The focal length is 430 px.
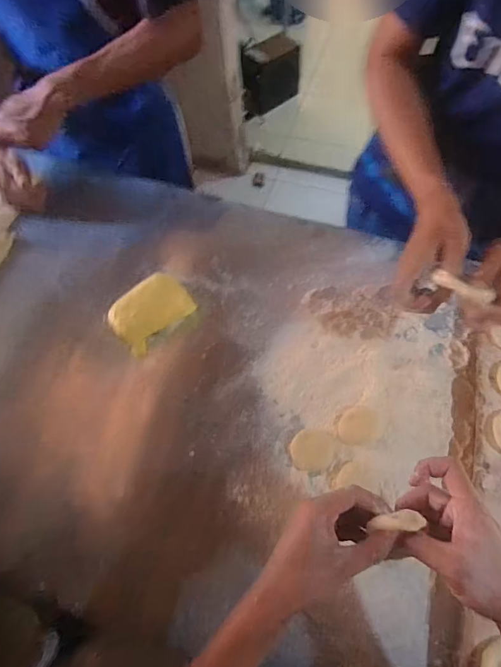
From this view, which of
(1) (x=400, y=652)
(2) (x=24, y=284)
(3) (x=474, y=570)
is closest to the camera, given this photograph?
(3) (x=474, y=570)

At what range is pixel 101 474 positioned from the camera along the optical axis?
64.9 cm

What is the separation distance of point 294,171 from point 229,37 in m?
0.62

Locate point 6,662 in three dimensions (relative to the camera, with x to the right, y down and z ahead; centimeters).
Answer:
(-41.3, 56.9, 82.5)

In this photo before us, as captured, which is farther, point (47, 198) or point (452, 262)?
point (47, 198)

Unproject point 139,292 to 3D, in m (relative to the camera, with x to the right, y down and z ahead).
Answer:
(-0.159, -0.063, 0.659)

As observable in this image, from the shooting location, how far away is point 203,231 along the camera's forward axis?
29.93 inches

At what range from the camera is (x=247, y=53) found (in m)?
2.06

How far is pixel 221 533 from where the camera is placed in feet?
1.71

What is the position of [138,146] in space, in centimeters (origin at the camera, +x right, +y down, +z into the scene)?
(-22.0, -38.0, 88.3)

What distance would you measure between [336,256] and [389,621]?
0.51 meters

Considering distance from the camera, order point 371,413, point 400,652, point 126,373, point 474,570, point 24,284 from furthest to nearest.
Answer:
point 24,284 → point 126,373 → point 371,413 → point 400,652 → point 474,570

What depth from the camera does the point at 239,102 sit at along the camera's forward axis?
1804mm

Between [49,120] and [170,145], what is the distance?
9.96 inches

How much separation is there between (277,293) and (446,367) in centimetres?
28.2

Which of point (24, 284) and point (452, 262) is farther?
point (24, 284)

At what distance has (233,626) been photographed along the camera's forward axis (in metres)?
0.36

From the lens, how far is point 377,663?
0.45 meters

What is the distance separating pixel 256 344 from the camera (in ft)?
2.11

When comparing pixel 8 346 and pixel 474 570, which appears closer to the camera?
pixel 474 570

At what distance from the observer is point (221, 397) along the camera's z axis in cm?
60.8

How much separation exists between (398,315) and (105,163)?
640 millimetres

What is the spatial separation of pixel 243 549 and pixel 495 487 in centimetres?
31.0
